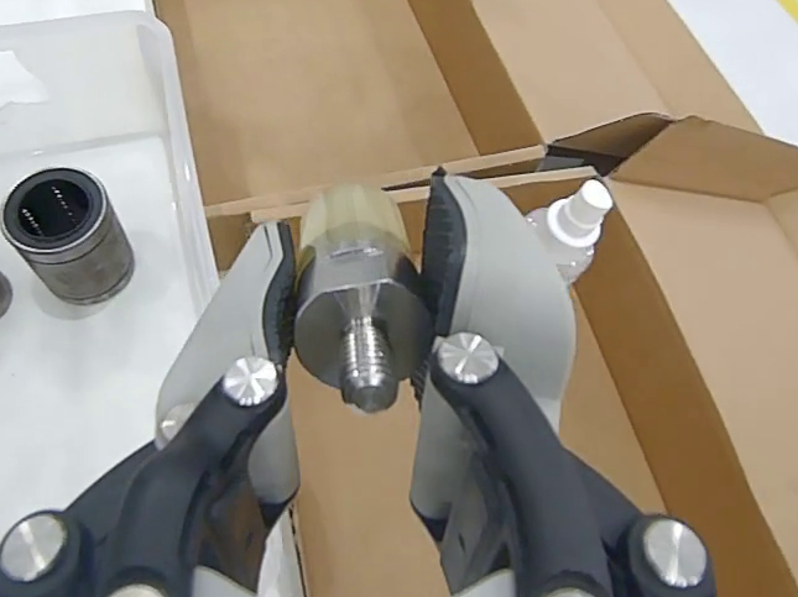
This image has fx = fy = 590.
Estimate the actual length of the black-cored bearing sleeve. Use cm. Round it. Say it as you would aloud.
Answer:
Eight centimetres
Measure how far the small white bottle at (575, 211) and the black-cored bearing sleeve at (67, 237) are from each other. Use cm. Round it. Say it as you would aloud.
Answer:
Twenty-four centimetres
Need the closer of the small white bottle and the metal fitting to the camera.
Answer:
The metal fitting
